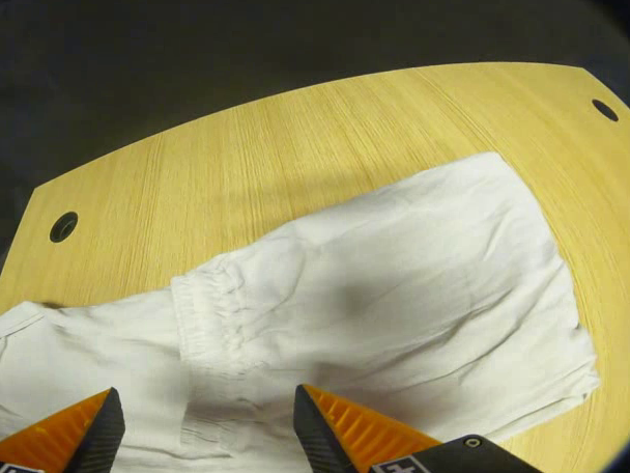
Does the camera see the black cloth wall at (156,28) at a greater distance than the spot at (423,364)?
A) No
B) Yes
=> B)
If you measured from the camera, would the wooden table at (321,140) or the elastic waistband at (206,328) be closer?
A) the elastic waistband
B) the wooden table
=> A)
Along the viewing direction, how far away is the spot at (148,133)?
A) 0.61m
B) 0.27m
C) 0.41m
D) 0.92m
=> C)
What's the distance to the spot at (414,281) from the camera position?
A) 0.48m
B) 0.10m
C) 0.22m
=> C)
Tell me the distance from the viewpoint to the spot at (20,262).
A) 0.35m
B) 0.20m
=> A)
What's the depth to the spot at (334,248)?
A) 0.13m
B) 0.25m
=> B)
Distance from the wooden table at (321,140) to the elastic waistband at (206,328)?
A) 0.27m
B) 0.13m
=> A)
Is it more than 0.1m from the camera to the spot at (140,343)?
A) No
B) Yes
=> B)
